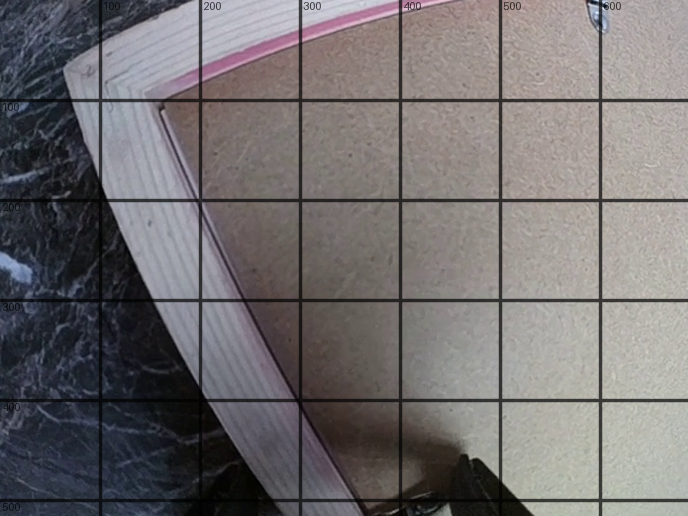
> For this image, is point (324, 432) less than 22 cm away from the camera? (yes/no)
Yes
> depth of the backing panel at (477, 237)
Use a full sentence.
From the viewpoint of this photo, the backing panel at (477, 237) is 9.3 cm away.
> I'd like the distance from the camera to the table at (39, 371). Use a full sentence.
From where the picture was taken, the table at (39, 371) is about 8.2 cm away.
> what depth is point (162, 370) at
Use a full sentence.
Point (162, 370) lies at roughly 8.9 cm from the camera.
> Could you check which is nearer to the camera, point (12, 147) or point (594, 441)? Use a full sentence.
Measured from the camera, the closer of point (12, 147) and point (594, 441) is point (12, 147).
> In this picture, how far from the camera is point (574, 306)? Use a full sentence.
From the viewpoint of this photo, point (574, 306) is 9.9 cm away.
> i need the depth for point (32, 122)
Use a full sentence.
The distance from the camera to point (32, 122) is 7.8 cm.
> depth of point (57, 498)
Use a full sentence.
The image puts point (57, 498) at a depth of 8.4 cm.
